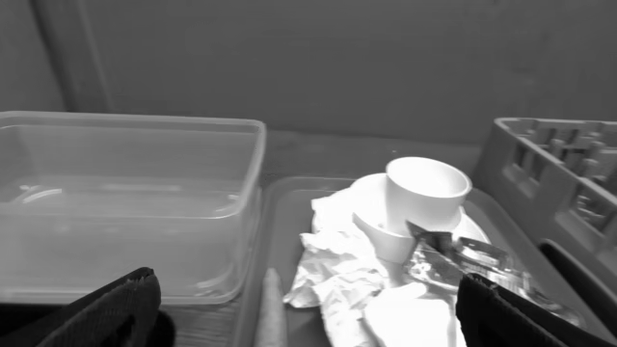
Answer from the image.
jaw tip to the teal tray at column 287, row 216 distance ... 28.9 centimetres
